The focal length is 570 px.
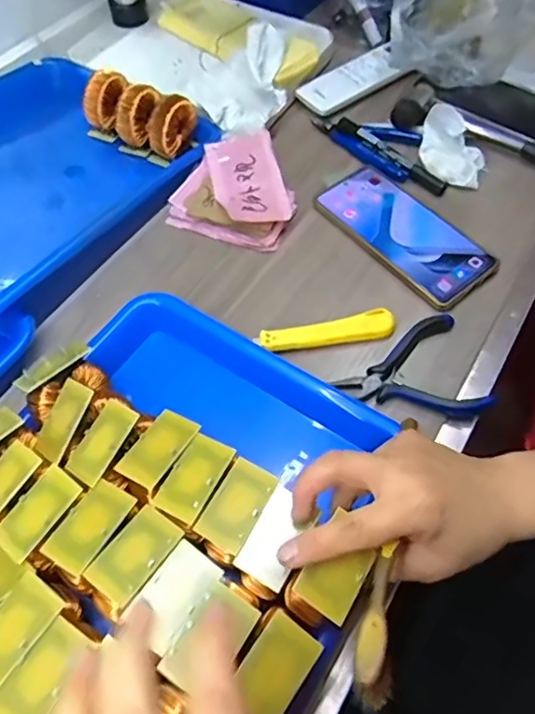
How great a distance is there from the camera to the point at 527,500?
333 mm

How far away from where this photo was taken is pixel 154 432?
365 mm

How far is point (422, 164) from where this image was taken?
0.543m

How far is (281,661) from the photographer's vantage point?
0.290m

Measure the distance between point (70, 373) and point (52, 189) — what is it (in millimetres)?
234

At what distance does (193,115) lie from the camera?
21.42 inches

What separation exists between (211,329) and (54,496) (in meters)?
0.161

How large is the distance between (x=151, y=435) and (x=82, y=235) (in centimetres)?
23.9

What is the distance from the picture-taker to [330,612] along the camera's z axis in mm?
299

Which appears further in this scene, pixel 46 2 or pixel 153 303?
pixel 46 2

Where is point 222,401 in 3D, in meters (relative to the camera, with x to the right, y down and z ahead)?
(-0.035, 0.035, 0.456)

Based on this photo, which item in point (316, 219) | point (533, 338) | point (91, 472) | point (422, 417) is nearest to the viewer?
point (91, 472)

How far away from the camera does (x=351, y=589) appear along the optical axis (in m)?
0.305

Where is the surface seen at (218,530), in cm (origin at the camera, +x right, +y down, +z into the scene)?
(-2.8, 9.8, 33.2)

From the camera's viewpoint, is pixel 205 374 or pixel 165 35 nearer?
pixel 205 374

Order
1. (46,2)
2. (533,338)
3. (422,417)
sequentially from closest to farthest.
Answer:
(422,417) → (46,2) → (533,338)

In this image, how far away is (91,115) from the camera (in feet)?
1.806

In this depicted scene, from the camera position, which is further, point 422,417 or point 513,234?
point 513,234

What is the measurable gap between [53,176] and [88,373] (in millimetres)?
249

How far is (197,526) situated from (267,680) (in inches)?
3.40

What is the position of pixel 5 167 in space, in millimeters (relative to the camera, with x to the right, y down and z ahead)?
(-252, -182, 539)

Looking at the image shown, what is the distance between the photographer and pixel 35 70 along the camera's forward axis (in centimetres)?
60.4

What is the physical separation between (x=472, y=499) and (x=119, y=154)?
0.453 m
